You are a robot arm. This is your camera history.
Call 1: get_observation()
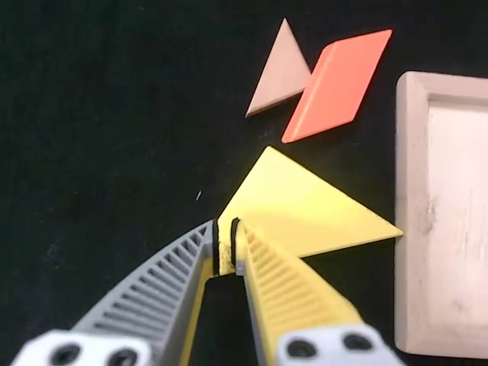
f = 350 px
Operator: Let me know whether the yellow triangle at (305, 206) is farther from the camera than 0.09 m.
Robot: Yes.
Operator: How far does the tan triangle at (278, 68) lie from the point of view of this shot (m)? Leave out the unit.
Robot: 0.156
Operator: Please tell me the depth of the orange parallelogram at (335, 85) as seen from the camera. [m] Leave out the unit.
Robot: 0.150
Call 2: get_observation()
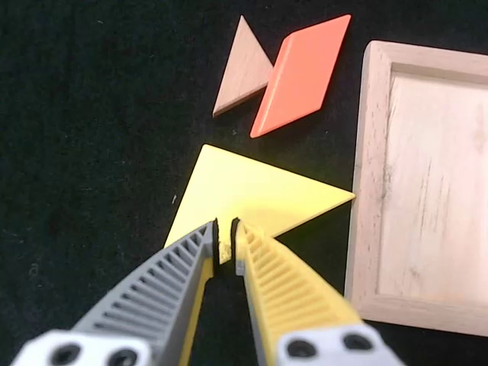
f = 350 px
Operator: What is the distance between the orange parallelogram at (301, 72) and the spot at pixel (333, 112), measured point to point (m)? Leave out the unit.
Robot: 0.024
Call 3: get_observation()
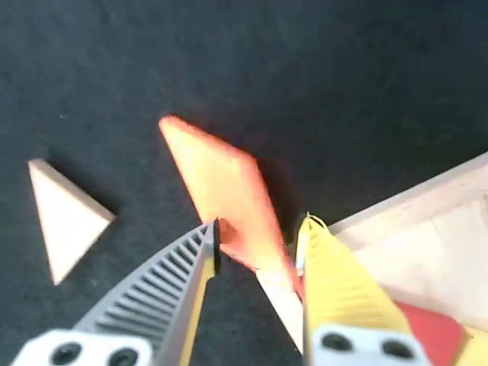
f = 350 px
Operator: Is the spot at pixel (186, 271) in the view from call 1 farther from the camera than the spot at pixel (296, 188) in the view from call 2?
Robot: No.
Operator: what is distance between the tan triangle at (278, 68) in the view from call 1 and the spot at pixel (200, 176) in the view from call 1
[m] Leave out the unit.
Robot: 0.059
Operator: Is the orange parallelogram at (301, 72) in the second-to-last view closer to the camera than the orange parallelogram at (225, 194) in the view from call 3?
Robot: No.
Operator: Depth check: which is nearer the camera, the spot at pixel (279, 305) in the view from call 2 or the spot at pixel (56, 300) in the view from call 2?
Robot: spot at pixel (279, 305) in the view from call 2
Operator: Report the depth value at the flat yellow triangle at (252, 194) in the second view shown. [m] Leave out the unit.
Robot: 0.140
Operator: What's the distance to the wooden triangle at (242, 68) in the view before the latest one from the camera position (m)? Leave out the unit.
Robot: 0.155
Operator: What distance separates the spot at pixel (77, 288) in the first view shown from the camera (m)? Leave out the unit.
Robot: 0.143
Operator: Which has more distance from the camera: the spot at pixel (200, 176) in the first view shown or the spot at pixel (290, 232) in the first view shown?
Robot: spot at pixel (200, 176) in the first view shown
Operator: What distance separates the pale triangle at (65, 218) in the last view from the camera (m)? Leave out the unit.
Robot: 0.120
